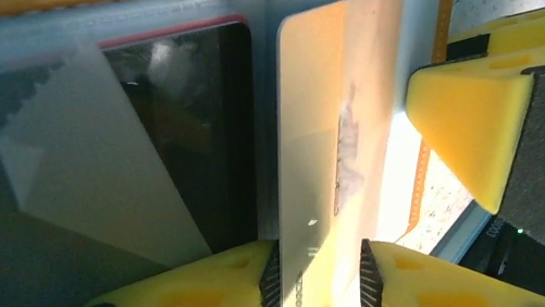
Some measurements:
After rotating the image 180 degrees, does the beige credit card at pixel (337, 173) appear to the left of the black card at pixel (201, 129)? Yes
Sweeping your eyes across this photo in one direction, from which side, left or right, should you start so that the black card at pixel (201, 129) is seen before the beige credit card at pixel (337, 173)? Left
